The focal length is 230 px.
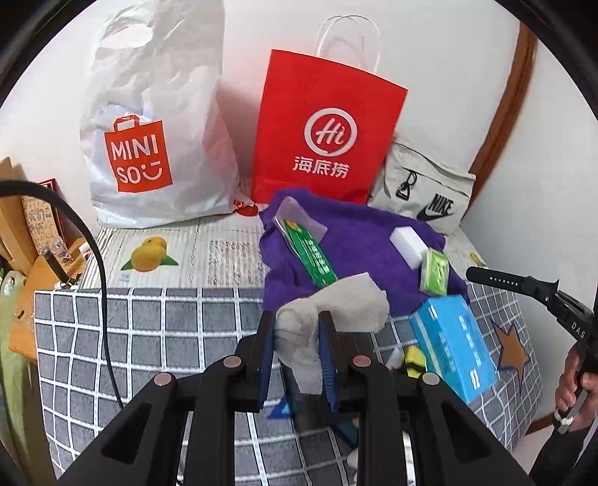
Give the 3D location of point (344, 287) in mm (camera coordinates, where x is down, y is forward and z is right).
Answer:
(16, 136, 30)

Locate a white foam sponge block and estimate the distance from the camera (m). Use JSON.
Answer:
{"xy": [409, 241], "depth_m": 0.384}

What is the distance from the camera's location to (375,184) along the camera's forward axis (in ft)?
1.455

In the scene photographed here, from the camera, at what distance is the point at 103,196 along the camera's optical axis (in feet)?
0.779

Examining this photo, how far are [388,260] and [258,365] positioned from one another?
1.155ft

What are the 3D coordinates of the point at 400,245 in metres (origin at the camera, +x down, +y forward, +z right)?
(-0.028, 0.399, 0.199)

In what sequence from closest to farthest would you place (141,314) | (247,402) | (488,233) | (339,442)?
(247,402) → (339,442) → (141,314) → (488,233)

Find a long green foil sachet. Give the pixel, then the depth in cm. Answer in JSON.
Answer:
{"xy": [312, 258], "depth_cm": 32.0}

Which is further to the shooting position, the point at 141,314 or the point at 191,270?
the point at 191,270

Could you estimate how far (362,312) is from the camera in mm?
128

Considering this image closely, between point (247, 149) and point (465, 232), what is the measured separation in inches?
31.12

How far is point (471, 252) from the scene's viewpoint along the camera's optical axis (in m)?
0.511

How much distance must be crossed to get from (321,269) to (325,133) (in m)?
0.212

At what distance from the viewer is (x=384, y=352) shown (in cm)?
26.3

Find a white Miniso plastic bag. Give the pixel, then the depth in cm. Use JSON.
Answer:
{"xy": [157, 142], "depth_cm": 20.0}

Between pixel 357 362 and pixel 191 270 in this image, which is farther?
pixel 191 270

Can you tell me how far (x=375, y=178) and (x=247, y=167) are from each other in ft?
0.893

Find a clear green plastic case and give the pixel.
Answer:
[434, 271]

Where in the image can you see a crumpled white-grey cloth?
(333, 310)

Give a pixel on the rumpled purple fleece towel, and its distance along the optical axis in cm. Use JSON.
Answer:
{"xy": [359, 247], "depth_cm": 38.6}

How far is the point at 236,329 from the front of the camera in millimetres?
238

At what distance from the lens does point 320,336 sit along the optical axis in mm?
110

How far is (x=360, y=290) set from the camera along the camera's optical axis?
0.135 m
